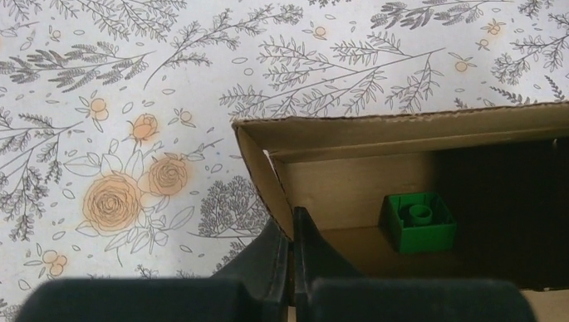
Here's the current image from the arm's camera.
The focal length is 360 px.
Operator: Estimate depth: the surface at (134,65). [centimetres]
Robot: About 26.7 cm.
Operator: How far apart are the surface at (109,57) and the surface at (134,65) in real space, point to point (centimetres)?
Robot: Straight line: 2.0 cm.
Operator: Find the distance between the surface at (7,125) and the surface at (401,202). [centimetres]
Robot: Estimated: 27.9 cm.
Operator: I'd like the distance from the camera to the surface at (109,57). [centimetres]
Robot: Its depth is about 26.8 cm.
